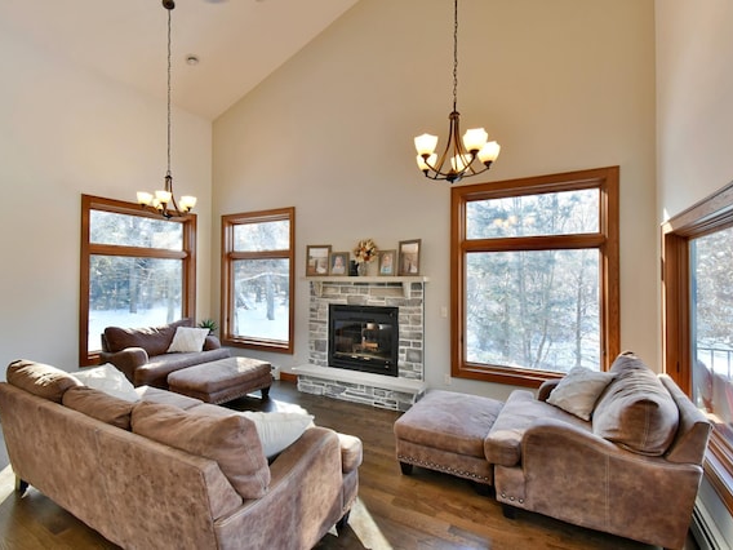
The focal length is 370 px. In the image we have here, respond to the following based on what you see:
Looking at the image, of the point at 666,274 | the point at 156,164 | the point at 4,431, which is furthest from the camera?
the point at 156,164

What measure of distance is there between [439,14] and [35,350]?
20.0 ft

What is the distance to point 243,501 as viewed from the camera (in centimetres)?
157

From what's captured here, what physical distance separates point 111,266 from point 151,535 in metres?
4.39

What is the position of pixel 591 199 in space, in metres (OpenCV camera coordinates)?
(2.27, -0.76, 3.77)

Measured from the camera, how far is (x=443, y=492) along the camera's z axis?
8.71ft

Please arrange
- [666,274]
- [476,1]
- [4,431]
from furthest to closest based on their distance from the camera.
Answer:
[476,1] → [666,274] → [4,431]

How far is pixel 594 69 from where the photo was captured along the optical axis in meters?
3.64

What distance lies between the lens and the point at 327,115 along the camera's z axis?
5148 millimetres

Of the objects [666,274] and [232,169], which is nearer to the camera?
[666,274]

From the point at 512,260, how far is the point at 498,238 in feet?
0.94

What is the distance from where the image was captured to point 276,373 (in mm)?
5526

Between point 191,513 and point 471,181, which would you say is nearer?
point 191,513

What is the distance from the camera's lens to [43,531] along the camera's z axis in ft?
7.30

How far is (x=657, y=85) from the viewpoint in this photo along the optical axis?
3381 mm

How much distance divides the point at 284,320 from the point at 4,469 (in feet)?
10.7

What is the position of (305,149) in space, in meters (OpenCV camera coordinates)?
(-0.88, -1.80, 5.32)

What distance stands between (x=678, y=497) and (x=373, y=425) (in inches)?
96.8

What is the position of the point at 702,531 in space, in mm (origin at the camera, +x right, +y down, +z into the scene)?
(1952, 1487, 2176)

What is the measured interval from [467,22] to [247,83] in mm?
3308

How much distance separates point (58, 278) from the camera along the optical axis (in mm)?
4471

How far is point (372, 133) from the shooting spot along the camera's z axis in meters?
4.79
